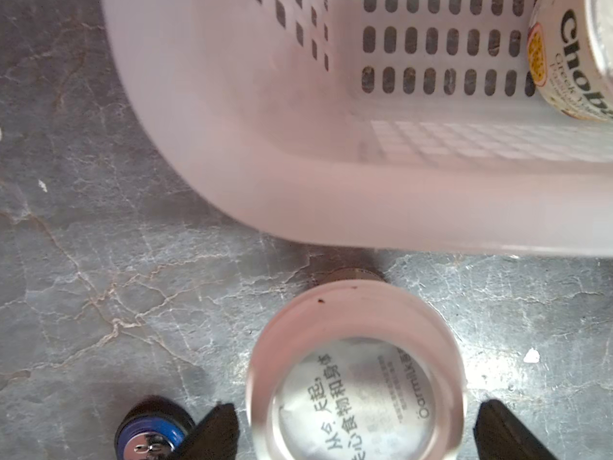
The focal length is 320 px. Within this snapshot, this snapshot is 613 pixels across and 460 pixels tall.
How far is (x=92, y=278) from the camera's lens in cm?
18.6

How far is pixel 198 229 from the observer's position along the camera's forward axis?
0.176 metres

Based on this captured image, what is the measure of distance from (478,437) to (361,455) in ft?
0.118

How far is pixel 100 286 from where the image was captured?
0.186 m

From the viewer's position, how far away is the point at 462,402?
8.9 cm

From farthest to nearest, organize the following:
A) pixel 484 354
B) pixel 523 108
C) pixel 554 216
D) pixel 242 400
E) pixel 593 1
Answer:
1. pixel 242 400
2. pixel 484 354
3. pixel 523 108
4. pixel 593 1
5. pixel 554 216

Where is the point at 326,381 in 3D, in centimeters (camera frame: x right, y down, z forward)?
(0.7, 4.3, 9.8)

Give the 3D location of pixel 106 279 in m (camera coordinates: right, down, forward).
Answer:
(-0.100, 0.024, 0.185)

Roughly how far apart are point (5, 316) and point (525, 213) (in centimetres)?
24.3

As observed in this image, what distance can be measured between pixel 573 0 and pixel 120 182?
19.9 centimetres

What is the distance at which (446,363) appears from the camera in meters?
0.090

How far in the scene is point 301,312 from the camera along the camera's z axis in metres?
0.100

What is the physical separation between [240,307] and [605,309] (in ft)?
0.648

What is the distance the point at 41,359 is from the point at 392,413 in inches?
7.57

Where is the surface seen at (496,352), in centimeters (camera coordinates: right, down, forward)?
(10.5, 6.3, 16.5)

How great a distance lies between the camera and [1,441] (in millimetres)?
207

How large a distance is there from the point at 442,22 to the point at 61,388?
0.261 m

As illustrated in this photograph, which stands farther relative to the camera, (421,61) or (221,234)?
(221,234)

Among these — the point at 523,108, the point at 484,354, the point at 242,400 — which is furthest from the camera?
the point at 242,400

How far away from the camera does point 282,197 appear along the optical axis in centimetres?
6.1

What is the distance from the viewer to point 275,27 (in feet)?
0.299

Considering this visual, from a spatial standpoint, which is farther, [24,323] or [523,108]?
[24,323]

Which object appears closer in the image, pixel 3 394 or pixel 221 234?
pixel 221 234
